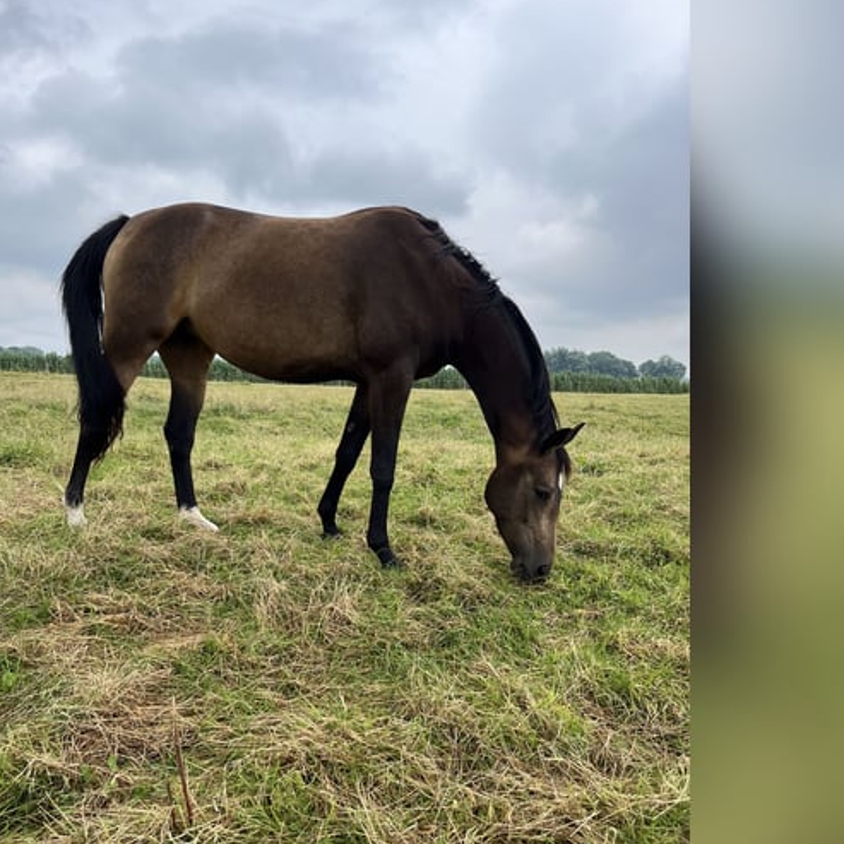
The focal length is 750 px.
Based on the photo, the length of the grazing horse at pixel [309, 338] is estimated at 2.44 meters.
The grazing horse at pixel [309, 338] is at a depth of 3.37 meters.
